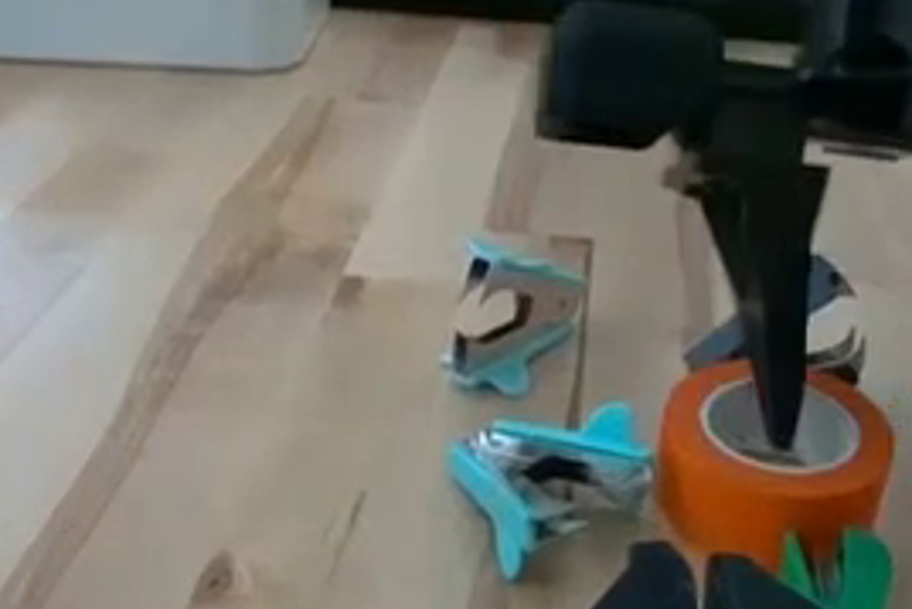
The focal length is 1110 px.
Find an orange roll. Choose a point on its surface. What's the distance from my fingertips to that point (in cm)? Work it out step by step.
Where the fingertips would meet: pixel (700, 595), depth ≈ 11.0 cm
Orange roll: pixel (736, 498), depth ≈ 24.4 cm
Forward = object depth - fingertip depth = 24.4 - 11.0 = 13.4 cm
Right of the fingertips ≈ 2.0 cm
Down from the fingertips ≈ 0.2 cm
Straight-line distance = sqrt(forward^2 + right^2 + down^2) = sqrt(13.4^2 + 2.0^2 + 0.2^2) = 13.5 cm
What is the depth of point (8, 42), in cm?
48.1
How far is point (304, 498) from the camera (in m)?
0.250
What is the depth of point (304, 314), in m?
0.319
